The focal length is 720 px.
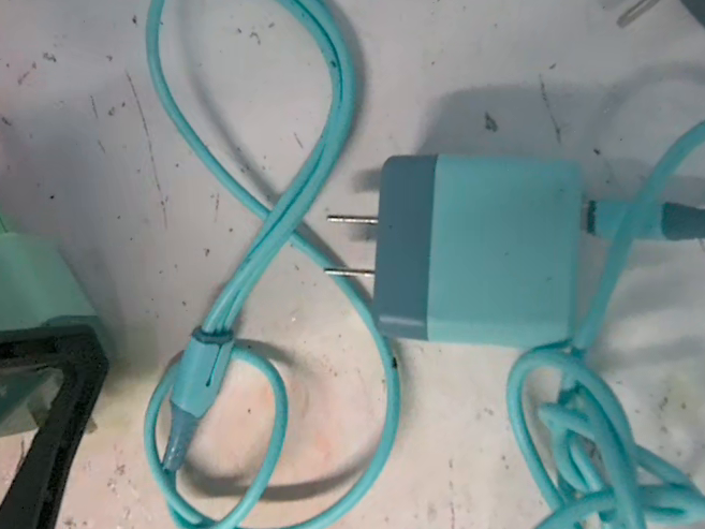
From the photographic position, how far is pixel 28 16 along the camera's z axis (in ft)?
0.795

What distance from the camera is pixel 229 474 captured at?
8.31 inches

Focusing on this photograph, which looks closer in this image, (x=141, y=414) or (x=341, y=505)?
(x=341, y=505)

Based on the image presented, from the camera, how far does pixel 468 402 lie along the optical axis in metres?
0.193

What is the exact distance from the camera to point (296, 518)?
205 millimetres

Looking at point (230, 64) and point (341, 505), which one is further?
point (230, 64)

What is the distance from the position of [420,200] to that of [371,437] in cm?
6.5

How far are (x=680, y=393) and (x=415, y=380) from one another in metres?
0.063

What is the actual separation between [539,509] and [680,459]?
34 mm

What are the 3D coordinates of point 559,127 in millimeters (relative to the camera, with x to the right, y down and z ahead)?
(52, -33, 190)

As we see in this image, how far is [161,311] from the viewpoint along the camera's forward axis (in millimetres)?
220

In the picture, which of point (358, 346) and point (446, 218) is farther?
point (358, 346)

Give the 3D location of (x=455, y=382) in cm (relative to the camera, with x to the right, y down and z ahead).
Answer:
(2.6, 2.9, 19.4)

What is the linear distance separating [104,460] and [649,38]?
191 millimetres

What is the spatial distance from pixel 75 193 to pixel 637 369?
0.173 meters

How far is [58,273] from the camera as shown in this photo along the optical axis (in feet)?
0.692

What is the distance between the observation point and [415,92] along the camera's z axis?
0.201 m

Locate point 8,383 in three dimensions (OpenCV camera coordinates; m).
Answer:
(-0.094, 0.031, 0.192)

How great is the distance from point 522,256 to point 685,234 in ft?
0.116

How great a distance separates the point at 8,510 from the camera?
162 millimetres

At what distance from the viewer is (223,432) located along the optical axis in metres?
0.212
